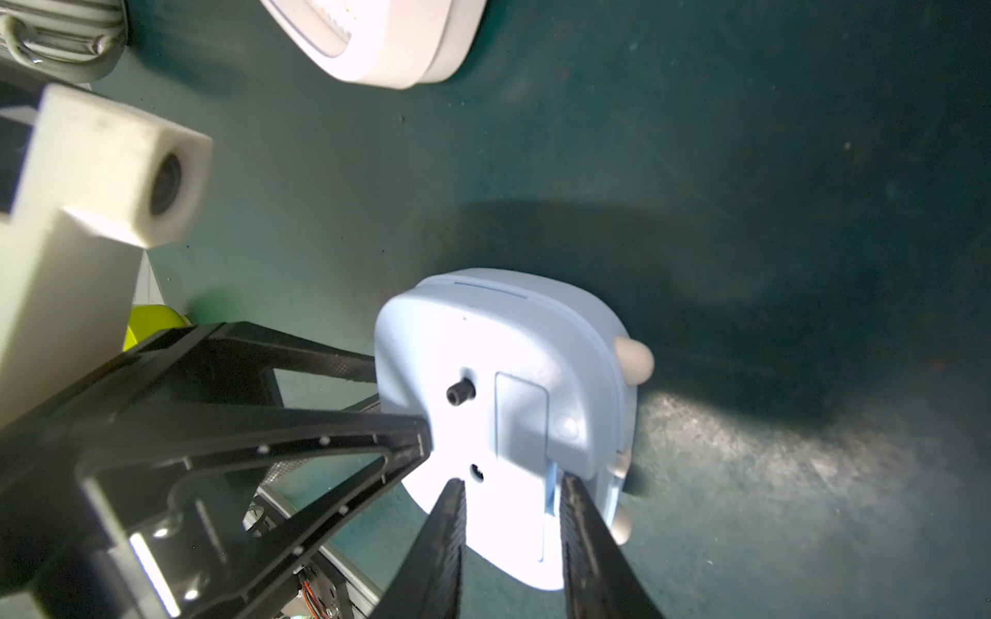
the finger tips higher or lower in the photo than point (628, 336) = Lower.
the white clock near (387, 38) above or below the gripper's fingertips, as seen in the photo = Above.
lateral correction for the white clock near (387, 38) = Left.
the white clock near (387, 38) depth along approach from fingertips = 52 mm.
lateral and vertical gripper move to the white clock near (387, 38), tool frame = Left: 33 mm, then up: 106 mm.
